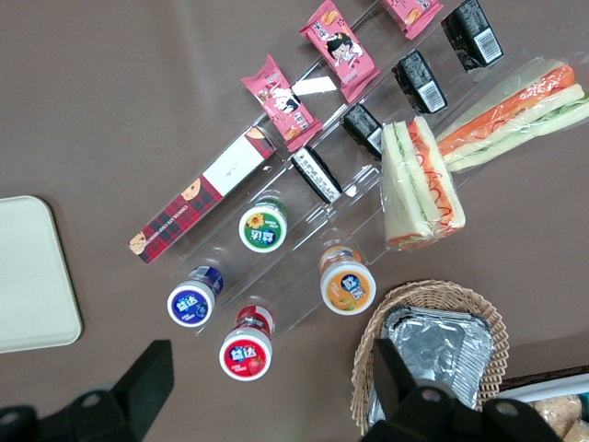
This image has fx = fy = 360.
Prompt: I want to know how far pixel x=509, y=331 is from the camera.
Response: approx. 24.0 inches

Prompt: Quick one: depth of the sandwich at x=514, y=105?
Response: approx. 12.9 inches

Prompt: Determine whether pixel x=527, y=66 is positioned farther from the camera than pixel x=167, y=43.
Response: no

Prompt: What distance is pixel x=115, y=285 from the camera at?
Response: approx. 23.8 inches

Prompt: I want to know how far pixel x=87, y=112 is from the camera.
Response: approx. 21.7 inches

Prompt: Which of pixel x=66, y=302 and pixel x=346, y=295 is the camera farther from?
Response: pixel x=66, y=302

